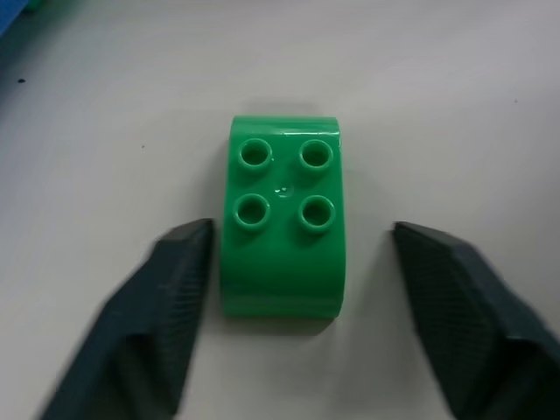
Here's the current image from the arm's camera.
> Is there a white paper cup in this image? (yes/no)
No
> Estimate the distance that separates the point at (148, 260) and the point at (277, 115). [m]
0.063m
> what depth is the point at (170, 234) at
[m]
0.083m
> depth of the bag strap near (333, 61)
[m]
I can't spot any bag strap.
